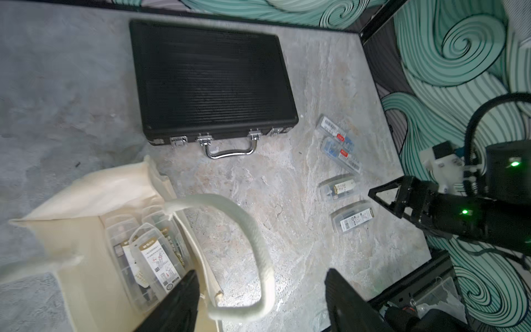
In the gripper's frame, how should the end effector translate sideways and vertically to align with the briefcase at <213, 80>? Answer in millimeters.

95 to the left / 69 up

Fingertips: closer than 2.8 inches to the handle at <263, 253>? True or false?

true

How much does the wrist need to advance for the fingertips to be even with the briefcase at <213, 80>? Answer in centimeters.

33.1

